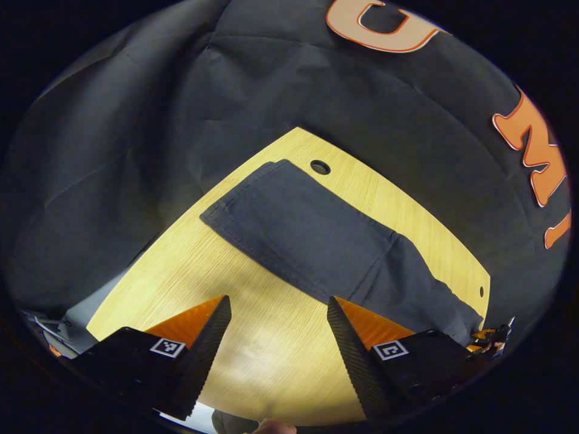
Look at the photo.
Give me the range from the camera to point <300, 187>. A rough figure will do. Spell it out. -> Three hundred ninety-four millimetres
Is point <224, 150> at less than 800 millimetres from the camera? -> Yes
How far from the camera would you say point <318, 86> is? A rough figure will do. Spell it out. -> Three hundred ninety-nine millimetres
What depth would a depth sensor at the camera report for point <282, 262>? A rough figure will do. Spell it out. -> Two hundred ninety-nine millimetres
